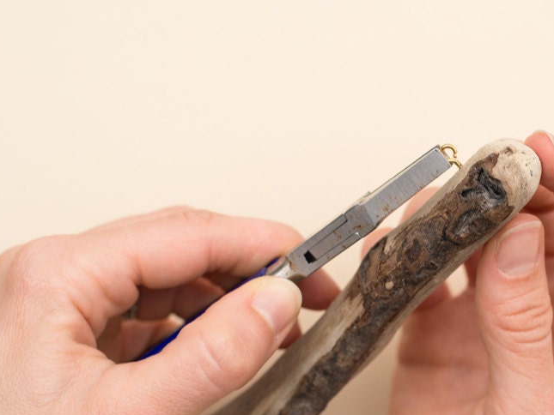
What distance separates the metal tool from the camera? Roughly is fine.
I'd say 301 millimetres.
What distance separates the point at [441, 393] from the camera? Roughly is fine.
I'd say 400 millimetres.
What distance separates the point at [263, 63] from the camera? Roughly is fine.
I'd say 420 millimetres.
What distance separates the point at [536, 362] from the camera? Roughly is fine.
I'd say 325 millimetres.
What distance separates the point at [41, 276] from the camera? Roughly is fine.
I'd say 320 millimetres.
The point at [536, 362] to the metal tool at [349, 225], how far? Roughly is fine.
I get 78 millimetres.
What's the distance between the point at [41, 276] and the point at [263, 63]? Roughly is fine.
Around 146 millimetres.
